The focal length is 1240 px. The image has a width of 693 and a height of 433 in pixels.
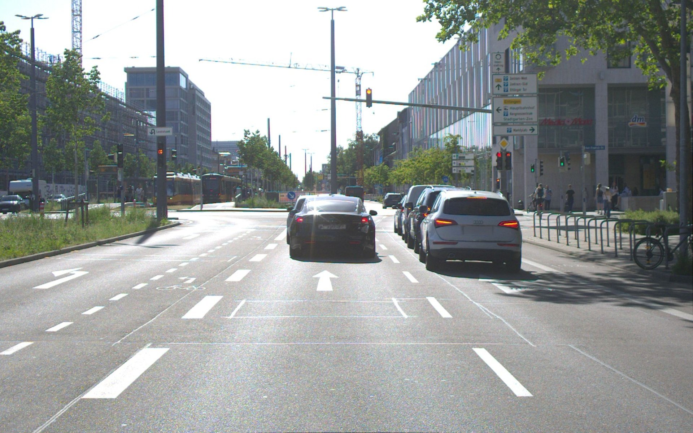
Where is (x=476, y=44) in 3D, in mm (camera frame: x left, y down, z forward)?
(-3498, -4410, 32718)

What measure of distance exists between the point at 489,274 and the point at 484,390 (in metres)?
14.4

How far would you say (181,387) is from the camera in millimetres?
9560

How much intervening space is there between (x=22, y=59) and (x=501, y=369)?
21149 millimetres

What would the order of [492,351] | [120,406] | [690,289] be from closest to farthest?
1. [120,406]
2. [492,351]
3. [690,289]

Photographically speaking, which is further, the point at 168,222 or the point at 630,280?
the point at 168,222

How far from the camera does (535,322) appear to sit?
1498 cm

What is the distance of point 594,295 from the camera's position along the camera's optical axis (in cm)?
1937

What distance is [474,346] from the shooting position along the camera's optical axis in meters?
12.3

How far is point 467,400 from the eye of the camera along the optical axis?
363 inches

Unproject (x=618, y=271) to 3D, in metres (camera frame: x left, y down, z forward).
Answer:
(-5.68, 1.23, 25.57)

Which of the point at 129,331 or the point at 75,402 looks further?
the point at 129,331

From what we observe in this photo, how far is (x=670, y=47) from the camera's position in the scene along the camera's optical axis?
4203cm

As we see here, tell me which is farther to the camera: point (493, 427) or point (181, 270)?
point (181, 270)

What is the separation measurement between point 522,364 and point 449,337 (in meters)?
2.18

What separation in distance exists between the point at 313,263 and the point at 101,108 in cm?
1612

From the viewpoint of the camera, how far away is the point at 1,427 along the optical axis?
8.01 m

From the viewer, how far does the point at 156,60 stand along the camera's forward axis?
55.6 m

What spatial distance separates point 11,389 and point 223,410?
1.91 m

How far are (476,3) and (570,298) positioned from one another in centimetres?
1467

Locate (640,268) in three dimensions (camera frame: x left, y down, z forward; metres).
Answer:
(-6.31, 1.19, 26.34)

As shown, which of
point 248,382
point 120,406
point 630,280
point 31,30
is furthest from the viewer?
point 31,30

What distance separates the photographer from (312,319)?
49.5 feet
